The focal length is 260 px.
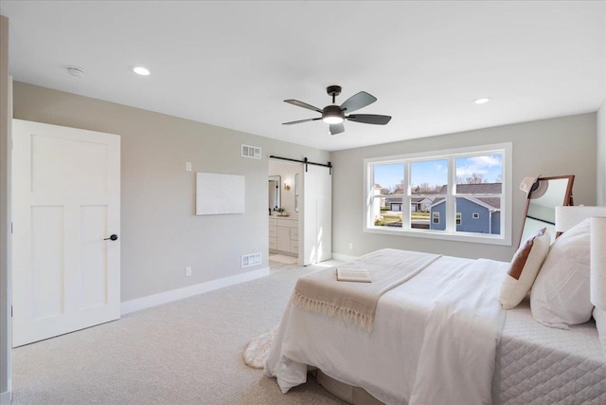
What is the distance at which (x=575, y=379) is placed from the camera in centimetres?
112

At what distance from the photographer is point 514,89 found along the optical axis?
109 inches

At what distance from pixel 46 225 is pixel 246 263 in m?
2.63

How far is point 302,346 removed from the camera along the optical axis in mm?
1896

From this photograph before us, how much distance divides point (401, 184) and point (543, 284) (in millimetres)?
4004

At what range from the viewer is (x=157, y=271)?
3.53m

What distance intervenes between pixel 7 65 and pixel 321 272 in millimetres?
2626

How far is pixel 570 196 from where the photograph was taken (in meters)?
3.30

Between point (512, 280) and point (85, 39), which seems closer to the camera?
point (512, 280)

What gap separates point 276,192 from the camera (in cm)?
742

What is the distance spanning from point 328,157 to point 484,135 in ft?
9.93

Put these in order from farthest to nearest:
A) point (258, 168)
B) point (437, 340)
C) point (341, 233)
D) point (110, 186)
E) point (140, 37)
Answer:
point (341, 233) > point (258, 168) > point (110, 186) > point (140, 37) > point (437, 340)

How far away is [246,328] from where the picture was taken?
288 cm

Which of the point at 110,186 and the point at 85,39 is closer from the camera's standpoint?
the point at 85,39

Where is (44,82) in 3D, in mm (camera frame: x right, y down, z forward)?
(-2586, -1196, 2652)

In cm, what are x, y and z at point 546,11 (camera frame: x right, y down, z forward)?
(152, -118, 165)

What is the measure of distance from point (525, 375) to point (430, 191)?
410 cm

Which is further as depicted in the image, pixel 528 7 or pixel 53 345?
pixel 53 345

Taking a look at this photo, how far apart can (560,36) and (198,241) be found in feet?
14.3

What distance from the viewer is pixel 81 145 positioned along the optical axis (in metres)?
2.84

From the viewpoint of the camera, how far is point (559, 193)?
11.5 ft

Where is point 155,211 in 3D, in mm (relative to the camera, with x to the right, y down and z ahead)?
(-1956, 126, 3516)

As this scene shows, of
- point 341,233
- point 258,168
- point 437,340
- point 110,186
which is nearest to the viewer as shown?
point 437,340
